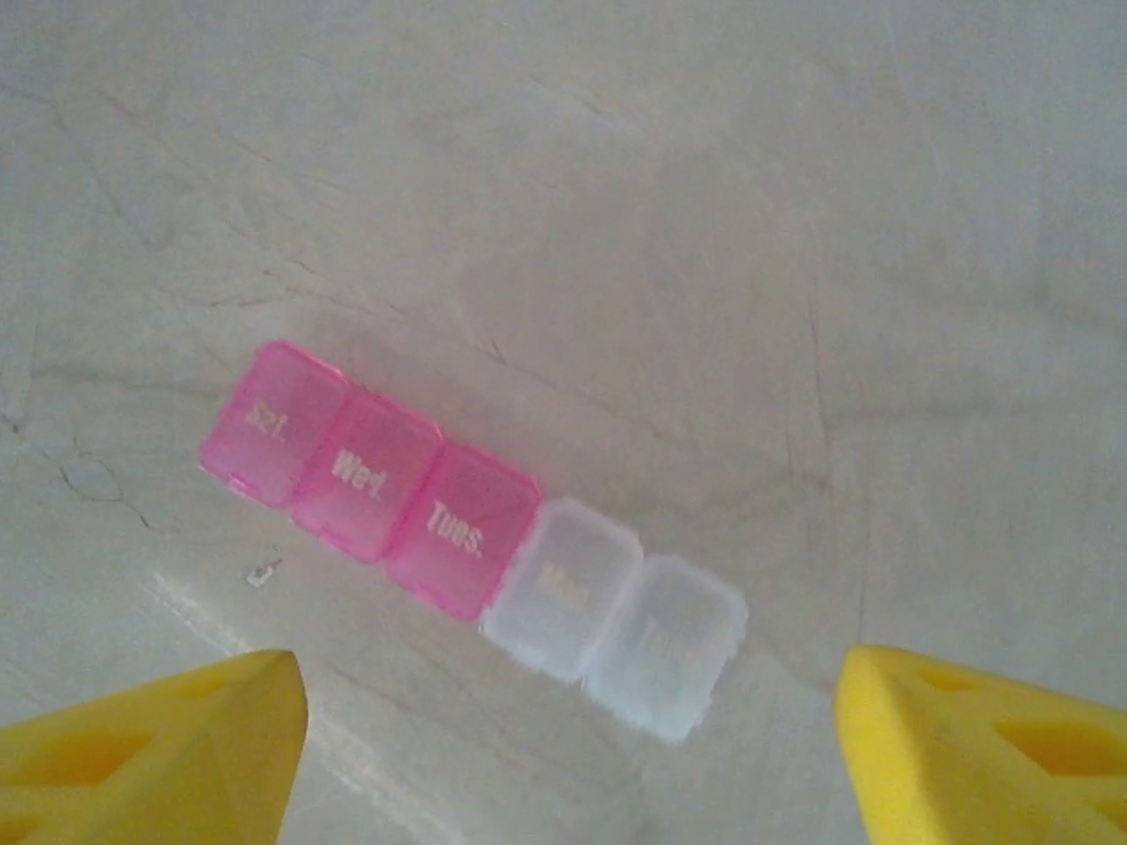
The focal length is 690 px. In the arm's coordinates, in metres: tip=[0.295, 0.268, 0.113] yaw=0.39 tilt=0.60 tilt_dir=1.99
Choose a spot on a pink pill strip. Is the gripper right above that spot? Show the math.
Pink pill strip: at (472, 534)
Going straight down, the gripper lands at: (571, 602)
Gap right in the picture ≈ -0.025 m
Gap up in the picture ≈ 0.019 m
Picture right, in the arm's axes = (cos(yaw), sin(yaw)) = (cos(0.39), sin(0.39)) = (0.925, 0.380)
Picture up, in the arm's axes = (-sin(yaw), cos(yaw)) = (-0.380, 0.925)
Move = gap right · picture right + gap up · picture up = -0.025 · (0.925, 0.380) + 0.019 · (-0.380, 0.925) = (-0.030, 0.008) m
New position = tip + move = (0.295, 0.268) + (-0.030, 0.008) = (0.265, 0.276) m
Length of the move = √((-0.030)² + 0.008²) = 0.031 m
Lined up (within 0.02 m)? 0.031 ≥ 0.02, so no
